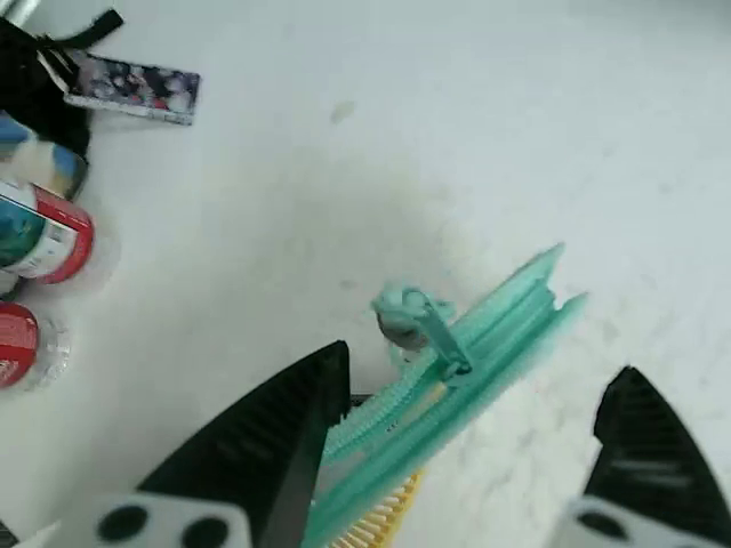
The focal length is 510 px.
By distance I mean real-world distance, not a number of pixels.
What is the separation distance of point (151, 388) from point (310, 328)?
5.04 inches

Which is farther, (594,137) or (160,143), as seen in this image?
(160,143)

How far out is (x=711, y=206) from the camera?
32.7cm

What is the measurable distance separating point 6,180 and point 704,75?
466 millimetres

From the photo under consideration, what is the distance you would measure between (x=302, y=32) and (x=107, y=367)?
12.33 inches

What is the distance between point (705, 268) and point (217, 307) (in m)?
0.330

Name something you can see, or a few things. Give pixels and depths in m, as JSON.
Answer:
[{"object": "teal pouch", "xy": [491, 343], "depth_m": 0.166}]

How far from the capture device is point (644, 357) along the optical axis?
312 mm

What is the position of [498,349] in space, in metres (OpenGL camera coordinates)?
(0.039, -0.024, -0.166)

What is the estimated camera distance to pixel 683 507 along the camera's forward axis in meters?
0.078

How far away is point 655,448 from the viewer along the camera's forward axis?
0.092 m

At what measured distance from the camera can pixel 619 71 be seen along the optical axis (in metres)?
0.364

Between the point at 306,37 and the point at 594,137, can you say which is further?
the point at 306,37

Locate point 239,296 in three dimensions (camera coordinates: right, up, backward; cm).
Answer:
(-10.4, -1.6, -38.6)

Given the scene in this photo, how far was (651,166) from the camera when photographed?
34.2 centimetres

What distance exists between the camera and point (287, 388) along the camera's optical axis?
114 millimetres

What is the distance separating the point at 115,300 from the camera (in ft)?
1.345
